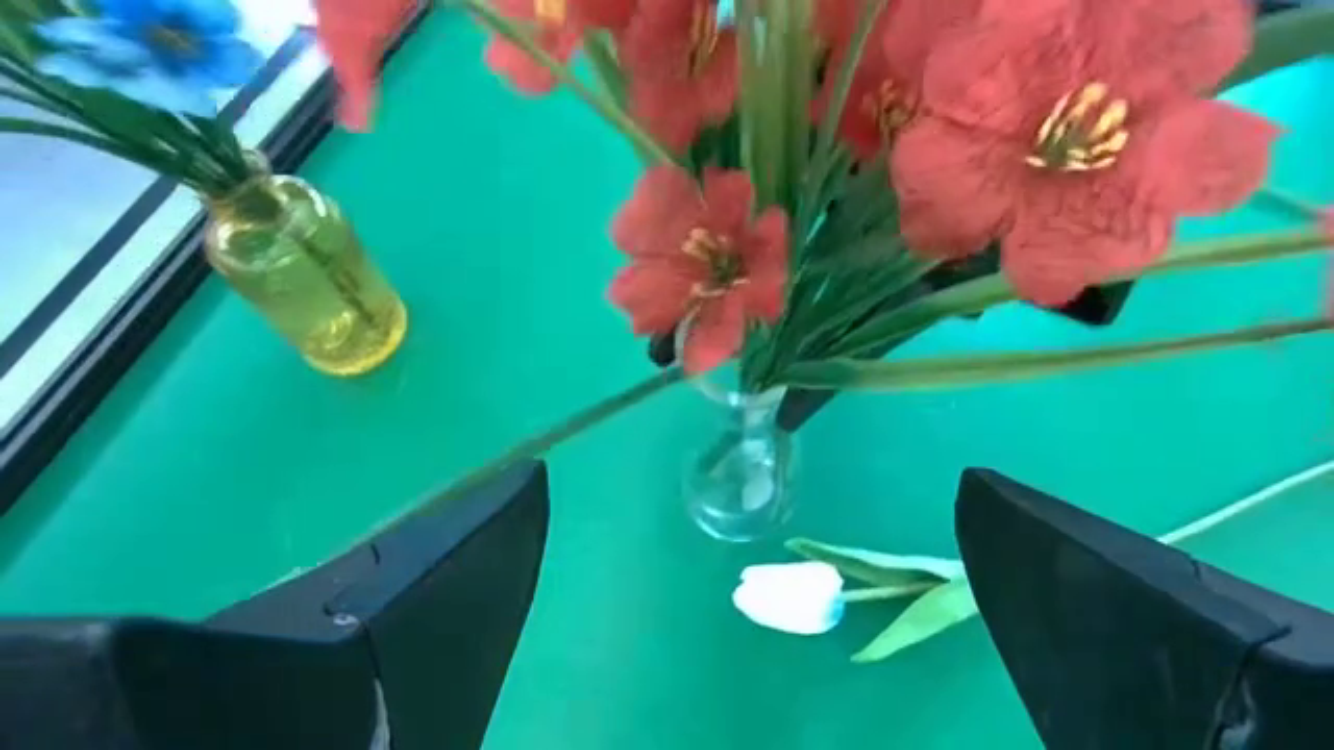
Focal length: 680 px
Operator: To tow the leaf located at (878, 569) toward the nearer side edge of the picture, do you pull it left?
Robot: no
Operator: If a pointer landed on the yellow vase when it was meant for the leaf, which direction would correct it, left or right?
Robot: right
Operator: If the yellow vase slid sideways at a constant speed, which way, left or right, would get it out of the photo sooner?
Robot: left
